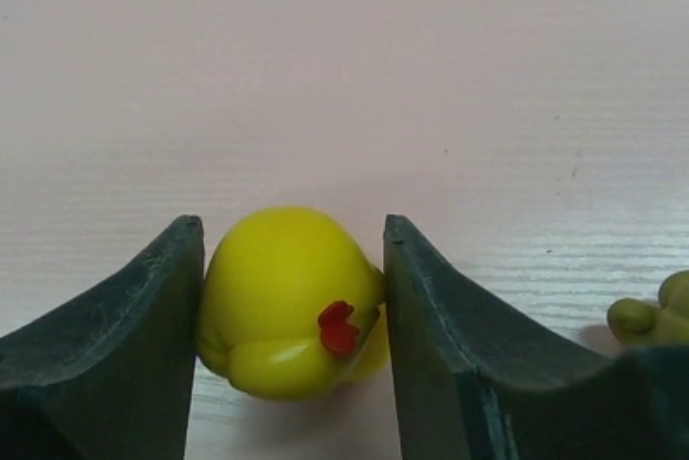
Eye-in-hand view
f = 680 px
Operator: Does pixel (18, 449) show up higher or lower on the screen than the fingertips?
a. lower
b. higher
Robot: a
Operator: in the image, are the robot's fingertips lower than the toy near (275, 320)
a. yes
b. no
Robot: b
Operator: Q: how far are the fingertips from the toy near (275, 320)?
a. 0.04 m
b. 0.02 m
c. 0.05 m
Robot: a
